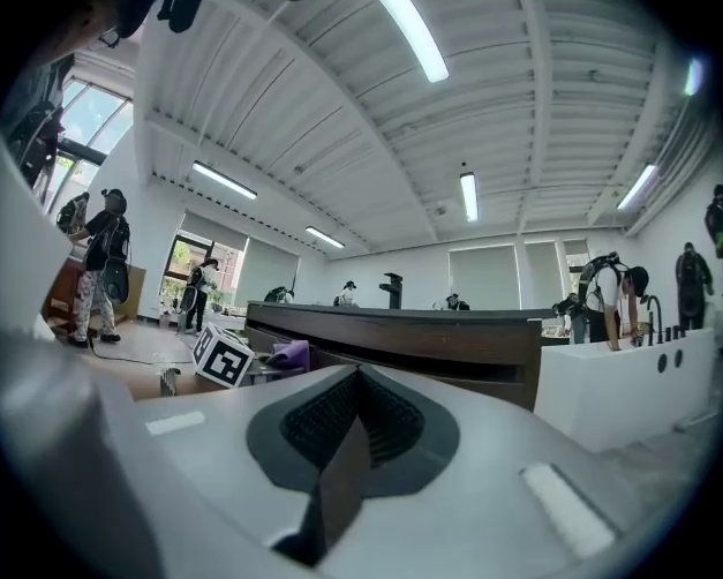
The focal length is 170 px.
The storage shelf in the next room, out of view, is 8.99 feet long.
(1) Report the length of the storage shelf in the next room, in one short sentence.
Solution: The storage shelf in the next room is 8.99 feet long.
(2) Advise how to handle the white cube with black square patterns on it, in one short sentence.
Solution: Hold it by its edges so the printed patterns stay clean and uncovered.
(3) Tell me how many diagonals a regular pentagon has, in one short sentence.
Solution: A regular pentagon has five diagonals.
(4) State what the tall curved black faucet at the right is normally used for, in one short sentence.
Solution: It is normally used to deliver water for washing or rinsing.
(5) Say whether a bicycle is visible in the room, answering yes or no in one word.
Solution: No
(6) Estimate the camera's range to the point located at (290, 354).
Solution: 0.9 ft
